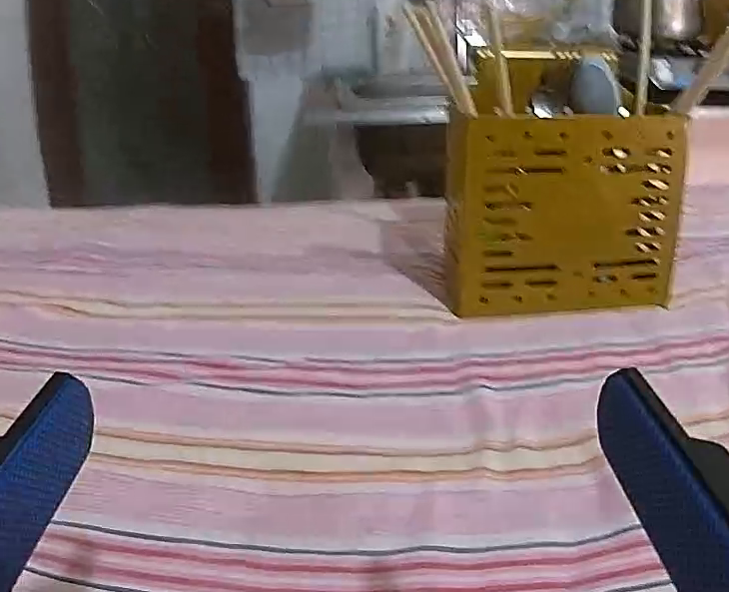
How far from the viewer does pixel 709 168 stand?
1234 millimetres

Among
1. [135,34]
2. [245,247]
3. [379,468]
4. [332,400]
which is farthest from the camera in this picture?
[135,34]

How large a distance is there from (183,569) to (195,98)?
1591 millimetres

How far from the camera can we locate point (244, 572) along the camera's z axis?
21.4 cm

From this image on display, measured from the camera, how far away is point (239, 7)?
1.491 meters

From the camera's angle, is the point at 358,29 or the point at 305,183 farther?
the point at 305,183

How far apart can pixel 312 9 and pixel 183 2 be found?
35.9 cm

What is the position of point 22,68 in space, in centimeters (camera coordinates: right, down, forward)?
(-100.5, -63.7, 151.6)

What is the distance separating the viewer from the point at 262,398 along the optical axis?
0.314 metres

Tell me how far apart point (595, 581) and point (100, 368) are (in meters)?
0.274

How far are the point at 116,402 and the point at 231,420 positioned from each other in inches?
2.53

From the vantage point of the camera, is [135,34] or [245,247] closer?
[245,247]

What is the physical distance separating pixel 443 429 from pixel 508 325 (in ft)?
0.351

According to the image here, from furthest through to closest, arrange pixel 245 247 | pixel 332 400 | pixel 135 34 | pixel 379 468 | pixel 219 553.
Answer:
pixel 135 34
pixel 245 247
pixel 332 400
pixel 379 468
pixel 219 553

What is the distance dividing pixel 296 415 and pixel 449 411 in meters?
0.076

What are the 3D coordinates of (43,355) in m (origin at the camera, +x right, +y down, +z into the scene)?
(-0.192, 0.041, 0.336)

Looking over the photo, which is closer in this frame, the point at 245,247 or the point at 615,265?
the point at 615,265

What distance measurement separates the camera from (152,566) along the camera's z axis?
21.2 cm

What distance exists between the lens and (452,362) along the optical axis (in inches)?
13.51

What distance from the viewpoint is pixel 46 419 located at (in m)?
0.091

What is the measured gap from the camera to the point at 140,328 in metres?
0.371

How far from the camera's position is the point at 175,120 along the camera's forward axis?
1.634 meters

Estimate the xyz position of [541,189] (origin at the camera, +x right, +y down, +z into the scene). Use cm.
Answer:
(10.7, -6.2, 35.8)
